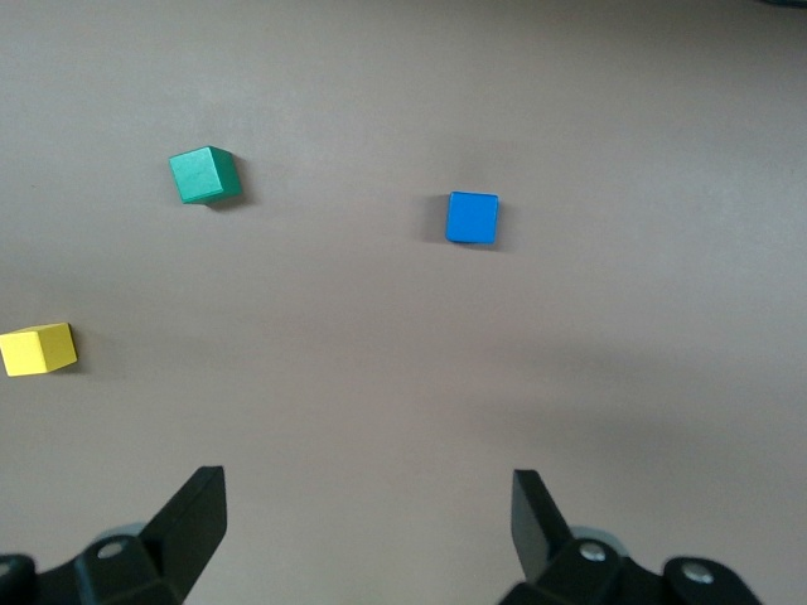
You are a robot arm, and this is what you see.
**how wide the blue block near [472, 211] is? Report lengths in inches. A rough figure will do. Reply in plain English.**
The blue block near [472, 211] has a width of 2 in.

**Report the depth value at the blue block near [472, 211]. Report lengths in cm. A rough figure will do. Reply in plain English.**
The distance between the lens and the blue block near [472, 211] is 50 cm.

